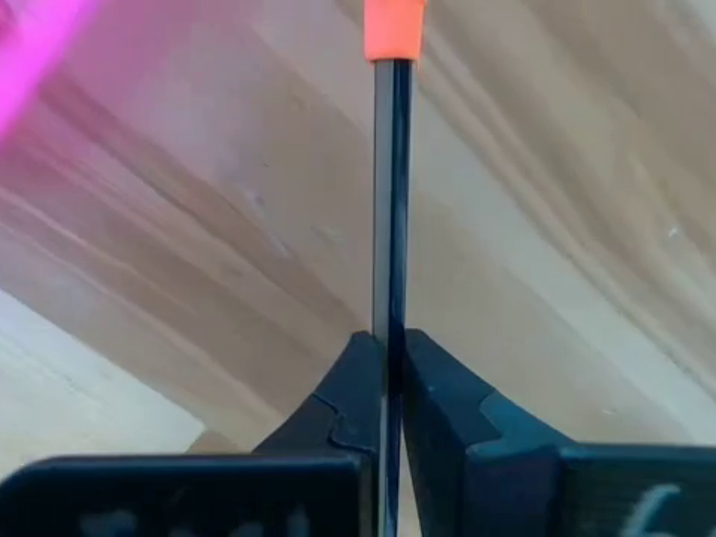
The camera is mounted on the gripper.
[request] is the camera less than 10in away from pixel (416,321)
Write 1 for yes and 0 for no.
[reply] 1
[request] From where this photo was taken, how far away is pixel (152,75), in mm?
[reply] 110mm
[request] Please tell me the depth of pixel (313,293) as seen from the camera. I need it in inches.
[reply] 5.1in
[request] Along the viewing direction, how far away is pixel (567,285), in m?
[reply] 0.140m
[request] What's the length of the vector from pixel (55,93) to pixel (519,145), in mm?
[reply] 113mm
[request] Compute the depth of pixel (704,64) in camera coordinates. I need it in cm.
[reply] 12.9cm
